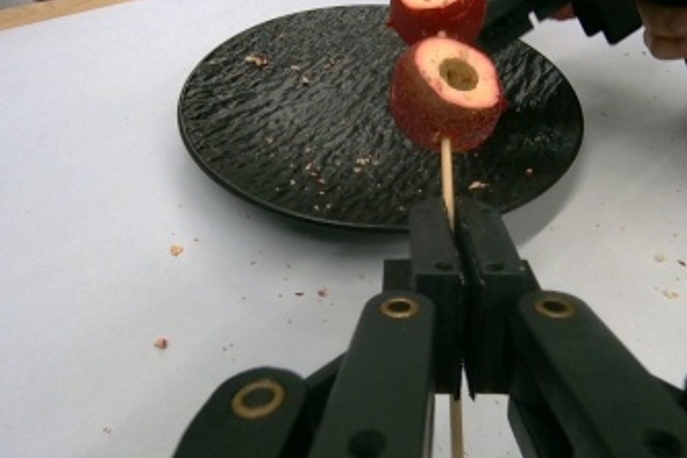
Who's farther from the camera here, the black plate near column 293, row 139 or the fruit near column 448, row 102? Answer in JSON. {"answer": "black plate"}
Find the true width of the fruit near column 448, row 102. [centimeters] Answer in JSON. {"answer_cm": 2.5}
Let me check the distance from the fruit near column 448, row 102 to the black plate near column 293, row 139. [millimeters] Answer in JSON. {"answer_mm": 144}
